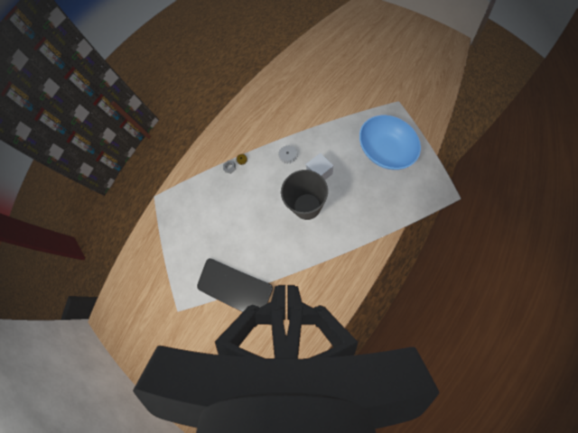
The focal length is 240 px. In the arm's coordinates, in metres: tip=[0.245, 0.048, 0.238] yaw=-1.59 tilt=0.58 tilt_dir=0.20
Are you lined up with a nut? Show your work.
Nut: pixel (227, 165)
Going straight down, the gripper lands at: (306, 284)
Gap right in the picture ≈ -0.175 m
Gap up in the picture ≈ 0.254 m
Picture right, in the arm's axes = (cos(yaw), sin(yaw)) = (cos(-1.59), sin(-1.59)) = (-0.019, -1.000)
Picture up, in the arm's axes = (-sin(yaw), cos(yaw)) = (1.000, -0.019)
Move = gap right * picture right + gap up * picture up = -0.175 * (-0.019, -1.000) + 0.254 * (1.000, -0.019) = (0.257, 0.170) m
Goal = tip + move = (0.245, 0.048) + (0.257, 0.170) = (0.502, 0.218) m
Length of the move = sqrt(0.257^2 + 0.170^2) = 0.308 m
Lined up (within 0.02 m)? 0.308 >= 0.02, so no
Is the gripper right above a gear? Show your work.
Gear: pixel (287, 154)
Going straight down, the gripper lands at: (306, 284)
Gap right in the picture ≈ -0.036 m
Gap up in the picture ≈ 0.264 m
Picture right, in the arm's axes = (cos(yaw), sin(yaw)) = (cos(-1.59), sin(-1.59)) = (-0.019, -1.000)
Picture up, in the arm's axes = (-sin(yaw), cos(yaw)) = (1.000, -0.019)
Move = gap right * picture right + gap up * picture up = -0.036 * (-0.019, -1.000) + 0.264 * (1.000, -0.019) = (0.265, 0.031) m
Goal = tip + move = (0.245, 0.048) + (0.265, 0.031) = (0.510, 0.079) m
Length of the move = sqrt(0.265^2 + 0.031^2) = 0.267 m
Lined up (within 0.02 m)? 0.267 >= 0.02, so no
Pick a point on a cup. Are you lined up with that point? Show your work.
Cup: pixel (304, 193)
Going straight down, the gripper lands at: (306, 284)
Gap right in the picture ≈ -0.002 m
Gap up in the picture ≈ 0.176 m
Picture right, in the arm's axes = (cos(yaw), sin(yaw)) = (cos(-1.59), sin(-1.59)) = (-0.019, -1.000)
Picture up, in the arm's axes = (-sin(yaw), cos(yaw)) = (1.000, -0.019)
Move = gap right * picture right + gap up * picture up = -0.002 * (-0.019, -1.000) + 0.176 * (1.000, -0.019) = (0.176, -0.001) m
Goal = tip + move = (0.245, 0.048) + (0.176, -0.001) = (0.421, 0.047) m
Length of the move = sqrt(0.176^2 + (-0.001)^2) = 0.176 m
Lined up (within 0.02 m)? 0.176 >= 0.02, so no
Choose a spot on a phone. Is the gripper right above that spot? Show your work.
Phone: pixel (233, 286)
Going straight down, the gripper lands at: (306, 284)
Gap right in the picture ≈ -0.141 m
Gap up in the picture ≈ -0.007 m
Picture right, in the arm's axes = (cos(yaw), sin(yaw)) = (cos(-1.59), sin(-1.59)) = (-0.019, -1.000)
Picture up, in the arm's axes = (-sin(yaw), cos(yaw)) = (1.000, -0.019)
Move = gap right * picture right + gap up * picture up = -0.141 * (-0.019, -1.000) + (-0.007) * (1.000, -0.019) = (-0.004, 0.141) m
Goal = tip + move = (0.245, 0.048) + (-0.004, 0.141) = (0.241, 0.189) m
Length of the move = sqrt((-0.004)^2 + 0.141^2) = 0.141 m
Lined up (within 0.02 m)? 0.141 >= 0.02, so no
